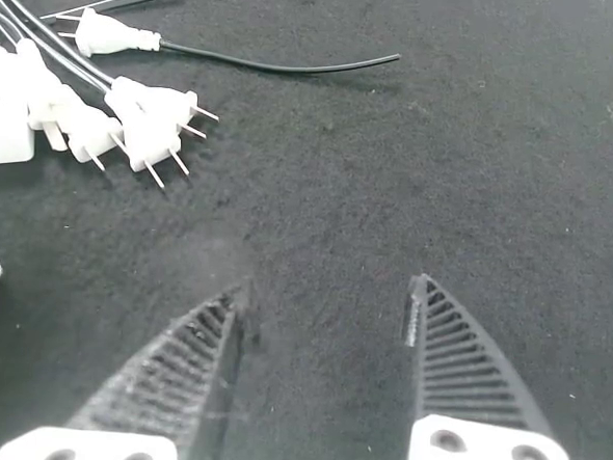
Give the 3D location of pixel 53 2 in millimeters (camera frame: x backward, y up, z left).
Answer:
(-250, 122, 136)

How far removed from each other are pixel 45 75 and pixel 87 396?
5.55 inches

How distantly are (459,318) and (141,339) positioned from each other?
0.409ft

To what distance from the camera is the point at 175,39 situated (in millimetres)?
252

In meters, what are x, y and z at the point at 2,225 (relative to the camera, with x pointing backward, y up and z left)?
(-0.196, 0.002, 0.127)

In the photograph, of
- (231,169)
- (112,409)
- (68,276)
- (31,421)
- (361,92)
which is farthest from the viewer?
(361,92)

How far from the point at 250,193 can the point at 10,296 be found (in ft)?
0.35

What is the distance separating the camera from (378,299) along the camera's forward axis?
0.671ft

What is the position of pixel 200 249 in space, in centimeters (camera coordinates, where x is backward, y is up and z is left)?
(-20.3, -0.9, 4.6)

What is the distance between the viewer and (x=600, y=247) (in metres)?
0.23

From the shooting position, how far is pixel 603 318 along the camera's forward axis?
0.21 meters

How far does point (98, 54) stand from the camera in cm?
24.0

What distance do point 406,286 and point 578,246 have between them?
9.0 centimetres

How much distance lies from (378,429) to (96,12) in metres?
0.25

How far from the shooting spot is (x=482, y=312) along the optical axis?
208mm

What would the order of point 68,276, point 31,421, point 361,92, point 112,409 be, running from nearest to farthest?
point 112,409 < point 31,421 < point 68,276 < point 361,92

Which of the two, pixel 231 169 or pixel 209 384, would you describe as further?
pixel 231 169

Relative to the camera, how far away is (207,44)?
25.4 cm

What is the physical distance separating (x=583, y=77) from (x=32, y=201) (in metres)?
0.30

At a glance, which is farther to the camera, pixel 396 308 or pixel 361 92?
pixel 361 92

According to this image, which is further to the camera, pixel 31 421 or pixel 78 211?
pixel 78 211

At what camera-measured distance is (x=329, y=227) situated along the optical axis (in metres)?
0.22

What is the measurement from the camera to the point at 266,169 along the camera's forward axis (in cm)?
22.5
